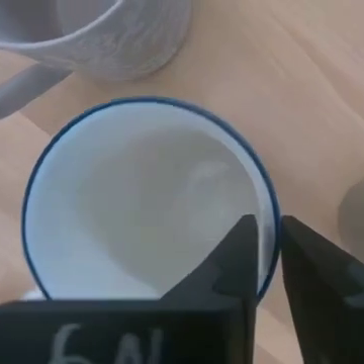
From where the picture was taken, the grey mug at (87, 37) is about 12.6 cm away.
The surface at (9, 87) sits 18.3 cm from the camera.
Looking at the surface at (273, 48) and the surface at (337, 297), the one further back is the surface at (273, 48).
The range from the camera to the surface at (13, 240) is 41.2 cm.
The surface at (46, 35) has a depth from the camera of 20.8 cm.
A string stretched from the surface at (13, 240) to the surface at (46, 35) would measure 27.8 cm.
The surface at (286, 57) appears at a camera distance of 19.0 cm.
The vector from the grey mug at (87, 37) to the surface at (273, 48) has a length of 11.4 cm.
